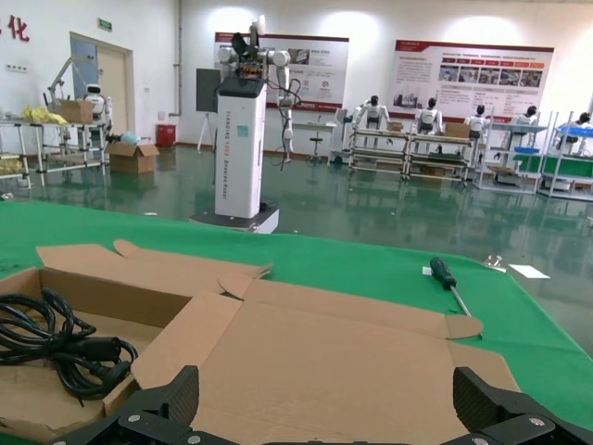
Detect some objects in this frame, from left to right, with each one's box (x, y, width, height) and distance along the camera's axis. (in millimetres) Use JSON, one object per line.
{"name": "open cardboard box", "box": [0, 241, 518, 203], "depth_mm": 335}
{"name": "black coiled cable", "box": [0, 288, 137, 112], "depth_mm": 345}
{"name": "metal rack", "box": [0, 121, 32, 68], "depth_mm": 4033}
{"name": "brown cardboard carton", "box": [57, 100, 37, 24], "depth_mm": 4557}
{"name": "brown cardboard carton", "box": [106, 142, 53, 31], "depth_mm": 5186}
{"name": "red bin", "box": [157, 124, 19, 23], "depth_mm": 6778}
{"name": "white humanoid robot", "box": [192, 16, 106, 218], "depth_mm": 2557}
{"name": "red and white poster", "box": [214, 32, 135, 80], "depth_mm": 6526}
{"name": "metal rack", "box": [348, 129, 62, 48], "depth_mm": 6417}
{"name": "white humanoid robot", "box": [354, 95, 36, 53], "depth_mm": 6327}
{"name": "red and white poster", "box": [388, 41, 165, 80], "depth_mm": 6234}
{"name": "metal rack", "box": [406, 134, 68, 50], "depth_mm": 6130}
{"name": "white humanoid robot", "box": [411, 98, 33, 55], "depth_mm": 6234}
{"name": "screwdriver", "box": [430, 258, 42, 59], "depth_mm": 661}
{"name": "brown cardboard carton", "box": [445, 122, 25, 17], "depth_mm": 6137}
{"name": "metal rack", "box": [474, 113, 79, 82], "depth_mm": 5915}
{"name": "white paper", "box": [510, 264, 40, 15], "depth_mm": 2908}

